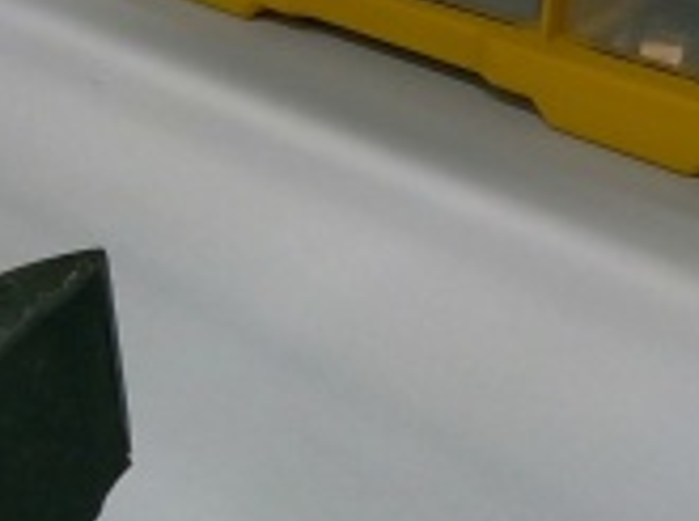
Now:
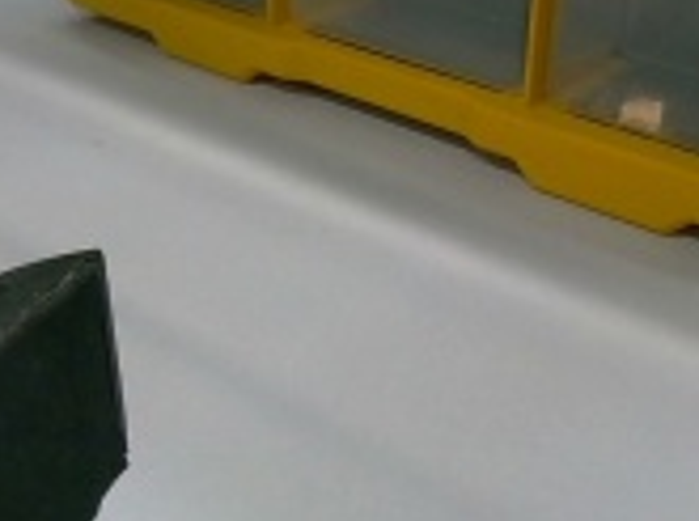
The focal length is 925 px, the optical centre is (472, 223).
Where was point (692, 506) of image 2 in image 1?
out of view
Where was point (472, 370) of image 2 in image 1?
[489, 318]
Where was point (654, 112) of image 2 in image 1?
[675, 49]
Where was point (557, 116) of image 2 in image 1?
[577, 51]
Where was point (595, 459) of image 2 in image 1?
[621, 413]
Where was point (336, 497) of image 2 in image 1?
[348, 453]
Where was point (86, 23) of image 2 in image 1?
out of view
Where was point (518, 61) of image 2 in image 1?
out of view
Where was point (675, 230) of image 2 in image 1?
out of view
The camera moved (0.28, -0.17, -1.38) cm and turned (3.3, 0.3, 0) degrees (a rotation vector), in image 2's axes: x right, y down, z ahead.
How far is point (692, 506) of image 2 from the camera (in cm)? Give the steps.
Match in image 1: out of view, so can't triangulate
Estimated depth ≈ 19.2 cm
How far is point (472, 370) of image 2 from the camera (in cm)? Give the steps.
Match in image 1: (489, 318)
Lens distortion: small
Corrected for the turn = (489, 318) rotated by (-3.3, -0.3, 0) degrees = (484, 372)
Disparity in x = 484 − 472 = 12 px
Pixels from centre = 484 − 472 = 12 px
Depth = (focal length × move right − pixels from centre × move ahead) / disparity = (925 × 0.28 − 12 × (-1.38)) / 12 = (259 − (-16.56)) / 12 = 275.56 / 12 = 23.0 cm
